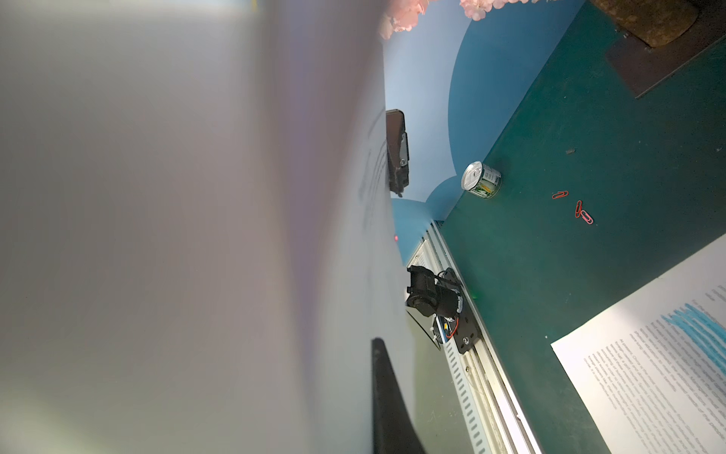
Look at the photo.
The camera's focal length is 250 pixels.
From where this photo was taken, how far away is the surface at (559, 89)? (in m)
0.560 meters
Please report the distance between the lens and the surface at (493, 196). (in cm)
64.9 centimeters
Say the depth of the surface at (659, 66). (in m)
0.385 meters
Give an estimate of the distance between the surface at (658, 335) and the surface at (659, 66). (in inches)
14.5 inches
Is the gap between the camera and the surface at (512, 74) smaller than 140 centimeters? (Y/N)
Y
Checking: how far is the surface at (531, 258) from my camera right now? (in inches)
19.1 inches
